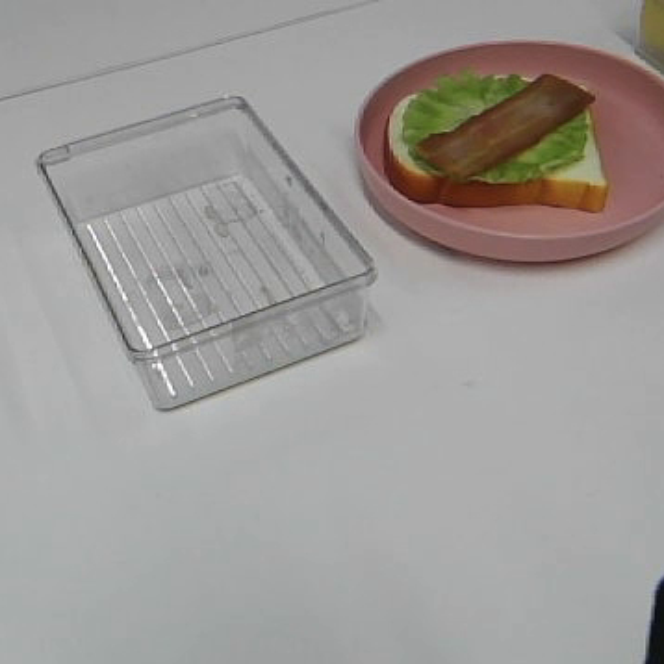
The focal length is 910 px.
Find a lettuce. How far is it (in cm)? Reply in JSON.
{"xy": [457, 97], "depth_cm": 60.2}
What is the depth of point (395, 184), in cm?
57.5
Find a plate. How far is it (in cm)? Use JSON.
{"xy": [646, 128], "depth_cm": 59.3}
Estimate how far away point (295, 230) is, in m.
0.554
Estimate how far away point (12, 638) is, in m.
0.392
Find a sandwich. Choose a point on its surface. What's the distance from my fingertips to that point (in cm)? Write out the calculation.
Where the fingertips would meet: at (315, 645), depth ≈ 12.1 cm
Sandwich: at (470, 143), depth ≈ 55.6 cm
Forward = object depth − fingertip depth = 55.6 − 12.1 = 43.5 cm
Right of the fingertips ≈ 9.4 cm
Down from the fingertips ≈ -19.0 cm
Total distance = √(forward² + right² + down²) = √(43.5² + 9.4² + (-19.0)²) = 48.4 cm
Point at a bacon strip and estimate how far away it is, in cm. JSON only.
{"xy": [514, 125], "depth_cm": 56.2}
